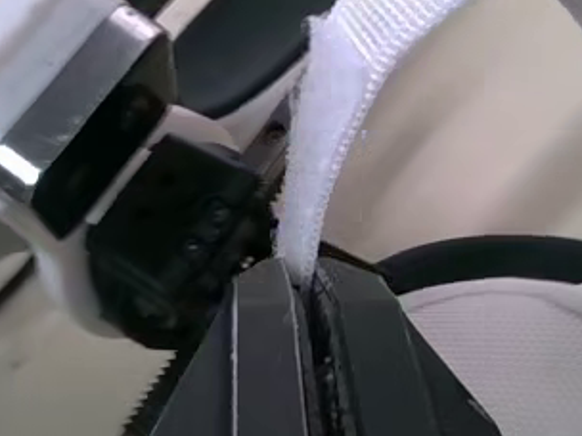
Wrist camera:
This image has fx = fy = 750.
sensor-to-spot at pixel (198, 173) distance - 6.5in
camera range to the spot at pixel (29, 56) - 5.0in
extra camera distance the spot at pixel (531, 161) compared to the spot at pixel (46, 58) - 3.2in
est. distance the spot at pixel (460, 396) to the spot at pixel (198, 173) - 4.2in
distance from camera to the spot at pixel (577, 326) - 5.0in
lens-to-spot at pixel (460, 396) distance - 2.7in
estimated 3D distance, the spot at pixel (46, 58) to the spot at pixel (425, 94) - 5.9in
